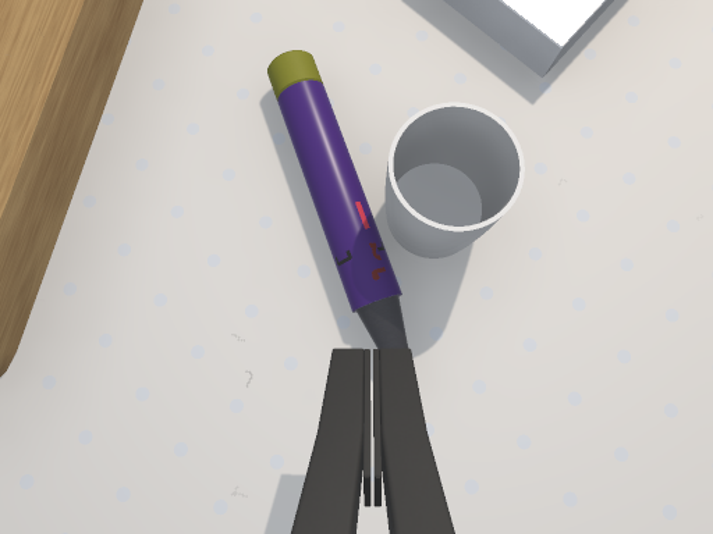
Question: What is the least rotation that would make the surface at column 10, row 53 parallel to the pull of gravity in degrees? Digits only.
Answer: 90

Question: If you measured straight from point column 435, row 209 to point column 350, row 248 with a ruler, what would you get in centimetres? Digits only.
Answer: 3.7

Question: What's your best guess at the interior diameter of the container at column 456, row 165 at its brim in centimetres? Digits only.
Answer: 3.7

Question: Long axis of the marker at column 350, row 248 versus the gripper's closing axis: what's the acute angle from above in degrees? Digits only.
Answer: 70

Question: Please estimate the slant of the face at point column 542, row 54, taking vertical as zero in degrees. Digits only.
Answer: 0

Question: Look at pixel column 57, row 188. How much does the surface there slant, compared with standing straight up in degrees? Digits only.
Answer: 0

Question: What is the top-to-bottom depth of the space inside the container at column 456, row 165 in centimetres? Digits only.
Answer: 4.1

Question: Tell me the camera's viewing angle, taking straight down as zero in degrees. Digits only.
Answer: 11

